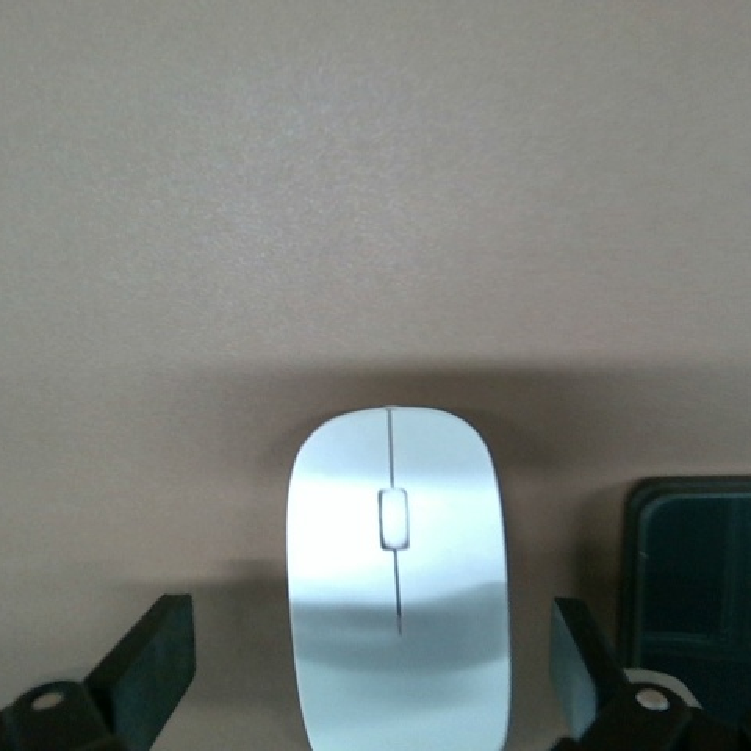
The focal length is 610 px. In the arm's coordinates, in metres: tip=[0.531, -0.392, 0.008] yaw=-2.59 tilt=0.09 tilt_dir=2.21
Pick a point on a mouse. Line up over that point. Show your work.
Mouse: at (398, 579)
Spot straight below the gripper: (373, 611)
Offset right in the image ≈ 0.008 m
Offset up in the image ≈ 0.014 m
Image right, in the arm's axes = (cos(yaw), sin(yaw)) = (cos(-2.59), sin(-2.59)) = (-0.852, -0.524)
Image up, in the arm's axes = (-sin(yaw), cos(yaw)) = (0.524, -0.852)
Move = offset right × image right + offset up × image up = 0.008 × (-0.852, -0.524) + 0.014 × (0.524, -0.852) = (0.001, -0.016) m
Target = tip + move = (0.531, -0.392) + (0.001, -0.016) = (0.532, -0.408) m
Distance to move = √(0.001² + (-0.016)²) = 0.016 m
Lined up before the move (within 0.02 m)? 0.016 < 0.02, so yes
